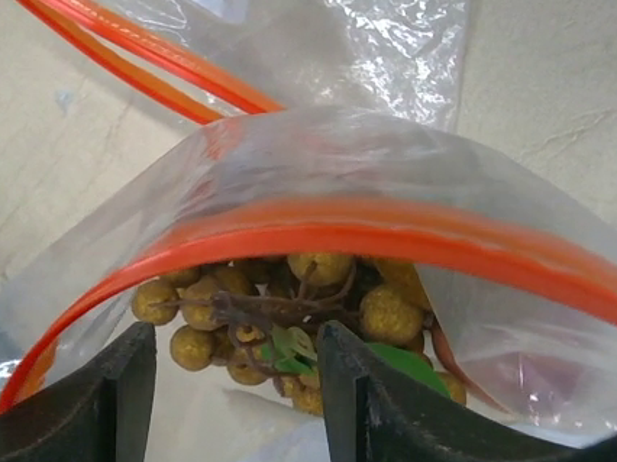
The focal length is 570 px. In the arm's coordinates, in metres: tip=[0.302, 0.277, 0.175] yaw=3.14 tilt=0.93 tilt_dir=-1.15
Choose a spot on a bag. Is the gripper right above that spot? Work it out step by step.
Bag: pixel (274, 13)
Spot straight below the gripper: (356, 292)
Gap right in the image ≈ -0.062 m
Gap up in the image ≈ 0.143 m
Image right, in the arm's axes = (cos(yaw), sin(yaw)) = (cos(3.14), sin(3.14)) = (-1.000, 0.002)
Image up, in the arm's axes = (-sin(yaw), cos(yaw)) = (-0.002, -1.000)
Move = gap right × image right + gap up × image up = -0.062 × (-1.000, 0.002) + 0.143 × (-0.002, -1.000) = (0.062, -0.143) m
Target = tip + move = (0.302, 0.277) + (0.062, -0.143) = (0.364, 0.134) m
Length of the move = √(0.062² + (-0.143)²) = 0.156 m
Lined up (within 0.02 m)? 0.156 ≥ 0.02, so no
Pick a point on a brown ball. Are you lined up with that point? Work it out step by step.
Brown ball: pixel (390, 320)
Spot straight below the gripper: (356, 292)
Gap right in the image ≈ 0.017 m
Gap up in the image ≈ -0.010 m
Image right, in the arm's axes = (cos(yaw), sin(yaw)) = (cos(3.14), sin(3.14)) = (-1.000, 0.002)
Image up, in the arm's axes = (-sin(yaw), cos(yaw)) = (-0.002, -1.000)
Move = gap right × image right + gap up × image up = 0.017 × (-1.000, 0.002) + (-0.010) × (-0.002, -1.000) = (-0.017, 0.010) m
Target = tip + move = (0.302, 0.277) + (-0.017, 0.010) = (0.285, 0.287) m
Length of the move = √((-0.017)² + 0.010²) = 0.01972 m
Lined up (within 0.02 m)? 0.01972 < 0.02, so yes
